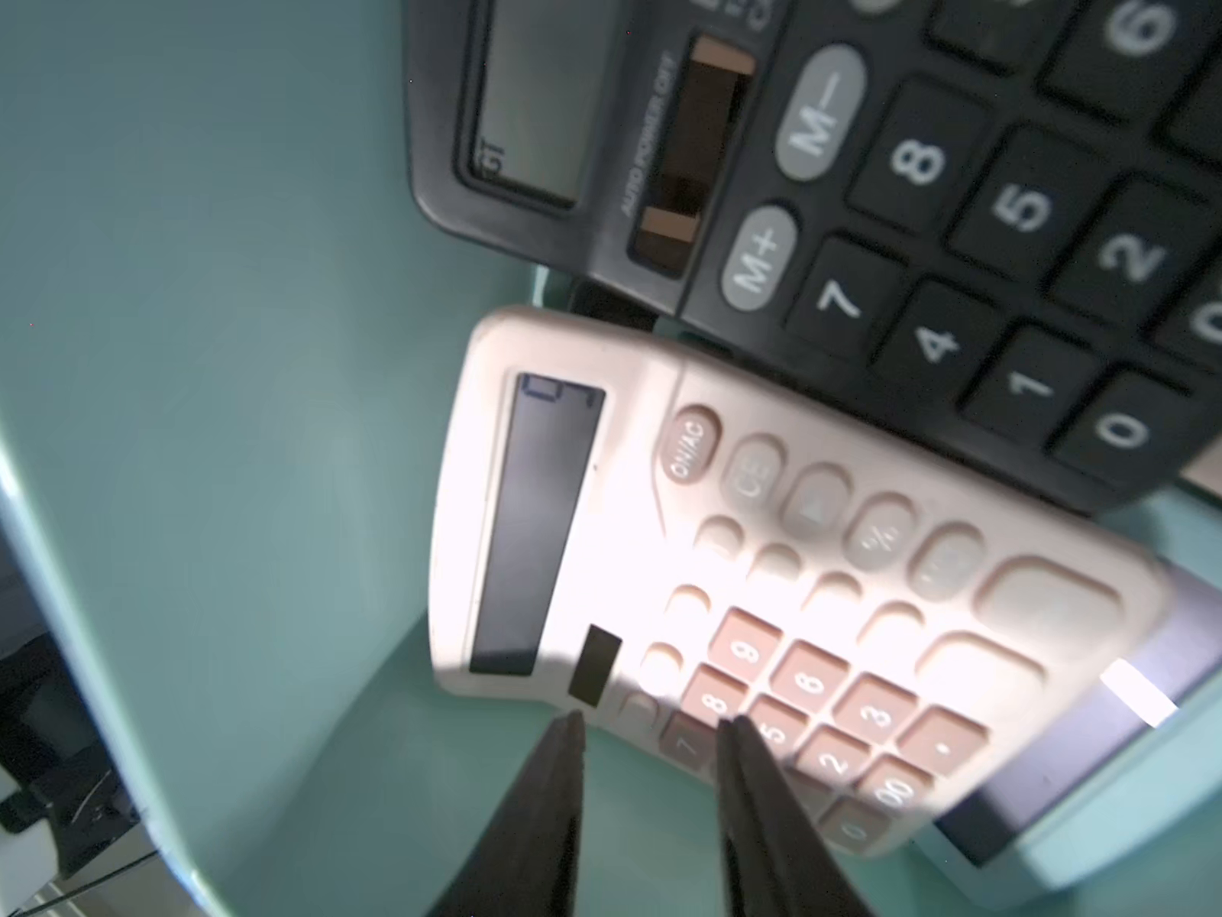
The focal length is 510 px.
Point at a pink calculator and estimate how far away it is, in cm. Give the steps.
Location: (816, 596)
Opposite edges: (441, 467), (1058, 716)
Apparent size = sqrt((1058 - 441)^2 + (716 - 467)^2) = 665 px
Actual size ≈ 14.2 cm
Distance from the camera = focal length * actual size / apparent size = 510 * 14.2 / 665 = 10.9 cm
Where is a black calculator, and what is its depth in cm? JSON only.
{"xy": [1055, 238], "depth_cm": 7.6}
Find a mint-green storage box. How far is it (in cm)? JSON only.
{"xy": [182, 397], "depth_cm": 7.7}
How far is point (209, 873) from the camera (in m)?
0.114
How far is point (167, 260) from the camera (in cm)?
6.9
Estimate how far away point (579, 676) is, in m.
0.145
